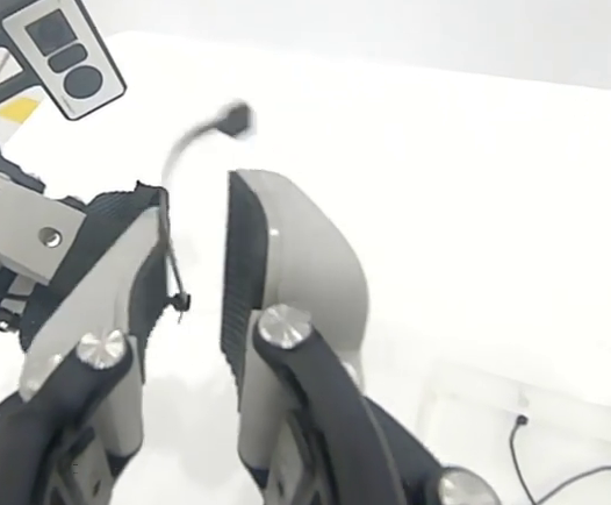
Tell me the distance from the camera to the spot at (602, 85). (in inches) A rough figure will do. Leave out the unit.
50
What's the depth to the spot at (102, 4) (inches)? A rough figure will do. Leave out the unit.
70
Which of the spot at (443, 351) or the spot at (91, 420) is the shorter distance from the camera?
spot at (91, 420)
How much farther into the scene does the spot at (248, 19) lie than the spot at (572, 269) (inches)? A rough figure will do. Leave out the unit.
49
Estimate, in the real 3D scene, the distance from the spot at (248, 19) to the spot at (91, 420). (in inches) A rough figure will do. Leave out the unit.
68
